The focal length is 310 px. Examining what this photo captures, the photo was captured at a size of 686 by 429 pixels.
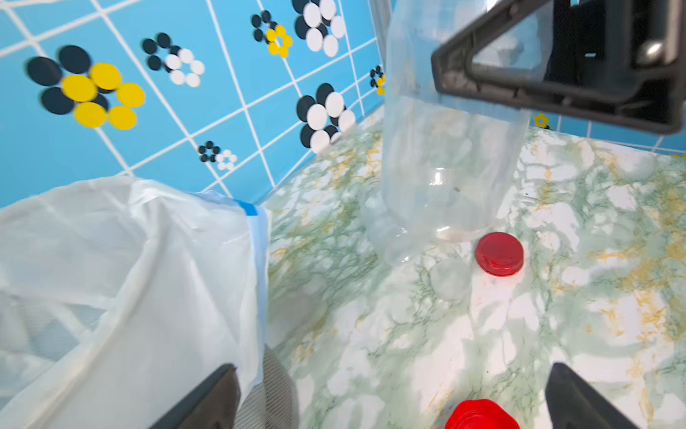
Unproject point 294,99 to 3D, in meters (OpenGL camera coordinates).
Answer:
(-0.101, 0.237, -0.700)

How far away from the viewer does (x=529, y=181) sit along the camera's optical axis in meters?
0.49

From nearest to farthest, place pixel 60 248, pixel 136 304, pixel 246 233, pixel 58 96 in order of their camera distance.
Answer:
pixel 136 304, pixel 246 233, pixel 60 248, pixel 58 96

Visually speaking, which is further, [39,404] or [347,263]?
[347,263]

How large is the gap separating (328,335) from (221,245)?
0.23m

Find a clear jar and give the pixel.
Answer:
(451, 133)

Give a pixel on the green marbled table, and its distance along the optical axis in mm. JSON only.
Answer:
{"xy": [652, 279], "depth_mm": 337}

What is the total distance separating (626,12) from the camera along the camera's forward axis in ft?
0.27

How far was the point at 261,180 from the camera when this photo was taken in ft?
2.33

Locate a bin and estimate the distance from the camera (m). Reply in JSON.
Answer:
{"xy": [90, 279], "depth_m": 0.335}

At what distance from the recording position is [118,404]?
0.565ft

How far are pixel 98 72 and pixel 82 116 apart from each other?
62 mm

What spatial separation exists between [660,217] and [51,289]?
2.305 ft

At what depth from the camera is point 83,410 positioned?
0.16 m

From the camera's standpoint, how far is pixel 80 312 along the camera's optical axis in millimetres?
346

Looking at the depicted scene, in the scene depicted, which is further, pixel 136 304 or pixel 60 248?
pixel 60 248

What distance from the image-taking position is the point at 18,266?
30.5 cm

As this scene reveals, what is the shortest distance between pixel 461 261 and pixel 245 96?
490 millimetres

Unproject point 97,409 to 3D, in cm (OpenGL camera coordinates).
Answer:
(-11.1, -8.3, -16.6)

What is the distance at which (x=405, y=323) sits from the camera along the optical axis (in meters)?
0.41
